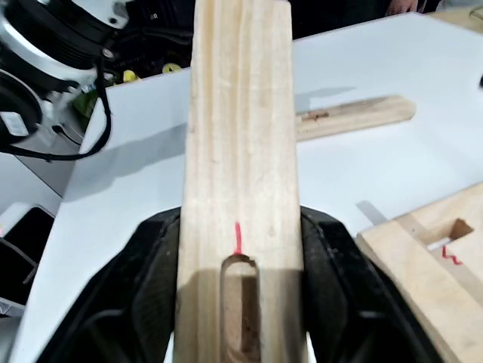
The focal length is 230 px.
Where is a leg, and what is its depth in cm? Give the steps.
Position in the image: (241, 143)
Edges: (185, 181), (297, 181)
Apparent size = 297 - 185 = 112 px
True size: about 4.1 cm
Distance = focal length * true size / apparent size = 230 * 4.1 / 112 = 8.4 cm
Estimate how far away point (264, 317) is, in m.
0.069
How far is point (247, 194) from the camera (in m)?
0.082
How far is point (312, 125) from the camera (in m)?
0.262
